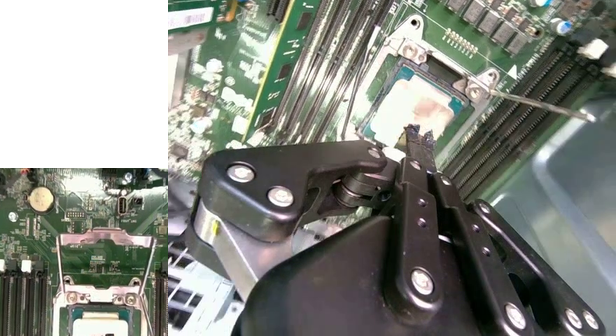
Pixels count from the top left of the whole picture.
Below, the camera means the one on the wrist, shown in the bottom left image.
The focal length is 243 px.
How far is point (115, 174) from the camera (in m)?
0.200
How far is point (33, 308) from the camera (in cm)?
19.2
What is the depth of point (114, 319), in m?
0.187
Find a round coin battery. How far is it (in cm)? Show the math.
Location: (42, 199)
Opposite edges: (31, 189), (52, 210)
Span in pixels = √((52 − 31)² + (210 − 189)²) = 30 px
Actual span ≈ 2.3 cm
Distance = focal length × actual span / span in pixels = 243 × 2.3 / 30 = 18.6 cm
